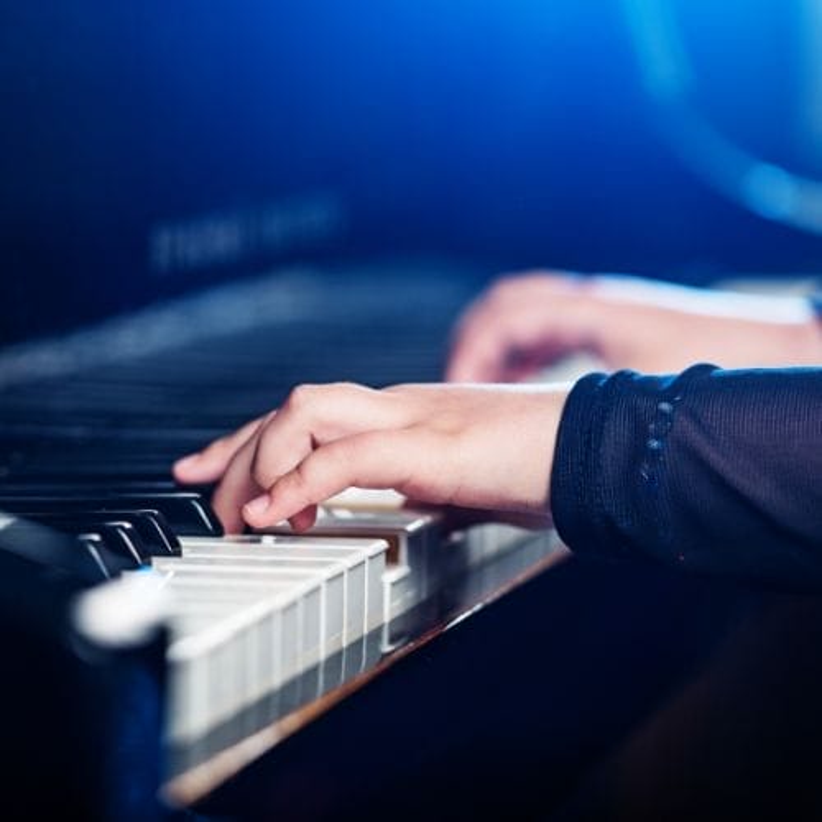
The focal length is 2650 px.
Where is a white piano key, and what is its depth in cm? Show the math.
Pixel: (326, 548)
Endpoints: (184, 538), (380, 589)
Apparent size = √((380 - 184)² + (589 - 538)²) = 203 px
Physical size ≈ 7.2 cm
Depth = focal length × physical size / apparent size = 2650 × 7.2 / 203 = 94.0 cm
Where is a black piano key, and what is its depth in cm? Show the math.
Pixel: (137, 520)
Endpoints: (28, 512), (178, 540)
Apparent size = √((178 - 28)² + (540 - 512)²) = 153 px
Physical size ≈ 5.4 cm
Depth = focal length × physical size / apparent size = 2650 × 5.4 / 153 = 93.5 cm
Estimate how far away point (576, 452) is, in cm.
97.7
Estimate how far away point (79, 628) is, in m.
0.763
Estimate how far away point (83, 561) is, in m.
0.866
